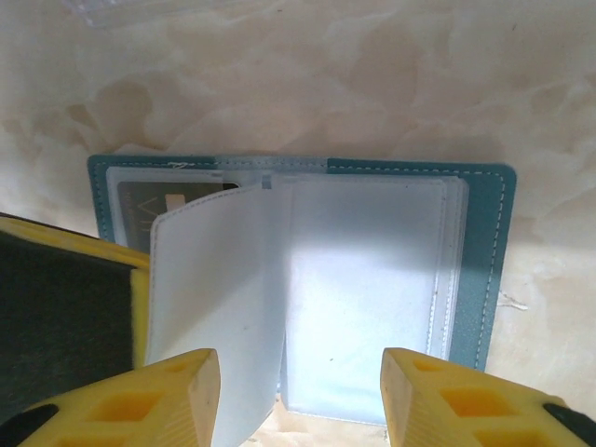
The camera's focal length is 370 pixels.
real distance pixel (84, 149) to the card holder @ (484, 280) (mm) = 166
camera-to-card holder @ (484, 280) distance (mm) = 129
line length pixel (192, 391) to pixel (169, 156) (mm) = 97
